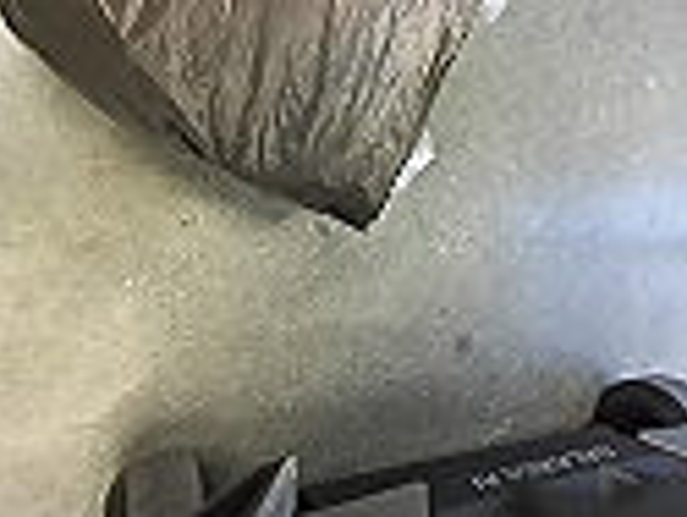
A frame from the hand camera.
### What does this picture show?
A wrinkled, brownish-grey item tapering to a point sits at the top over a pale speckled floor, with part of a dark gripper along the bottom.

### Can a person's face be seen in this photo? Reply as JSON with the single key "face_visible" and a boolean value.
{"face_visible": false}

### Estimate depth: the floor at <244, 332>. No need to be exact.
about 47 centimetres

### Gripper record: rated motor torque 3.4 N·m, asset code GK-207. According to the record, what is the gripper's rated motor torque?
The gripper's rated motor torque is 3.4 N·m.

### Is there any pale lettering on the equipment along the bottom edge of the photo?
Yes, there is.

